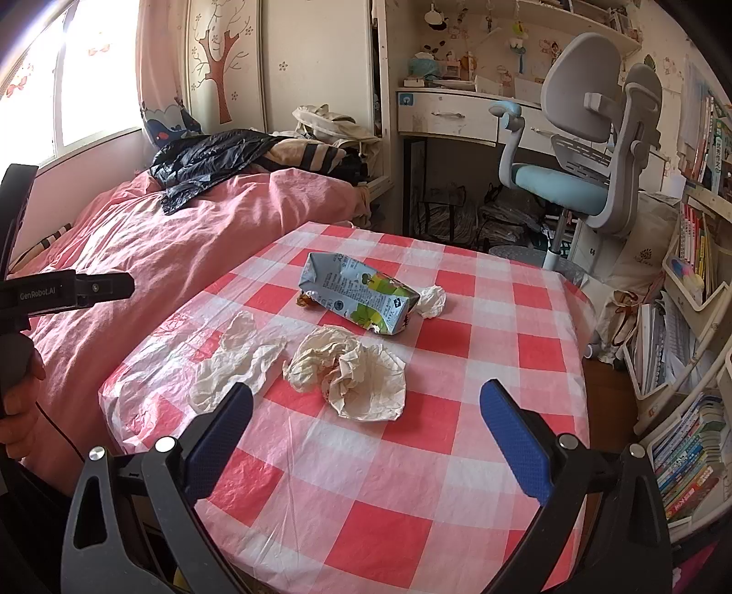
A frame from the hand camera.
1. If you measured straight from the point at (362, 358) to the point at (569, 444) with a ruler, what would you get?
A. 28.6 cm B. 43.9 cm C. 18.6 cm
C.
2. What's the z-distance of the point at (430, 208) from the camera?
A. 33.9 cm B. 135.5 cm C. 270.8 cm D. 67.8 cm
B.
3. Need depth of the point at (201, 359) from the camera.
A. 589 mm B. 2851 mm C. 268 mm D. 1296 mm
C.
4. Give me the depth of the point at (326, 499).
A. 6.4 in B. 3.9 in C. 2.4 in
A.
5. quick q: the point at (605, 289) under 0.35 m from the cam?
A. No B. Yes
A.
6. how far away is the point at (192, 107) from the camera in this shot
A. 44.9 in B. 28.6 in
A.
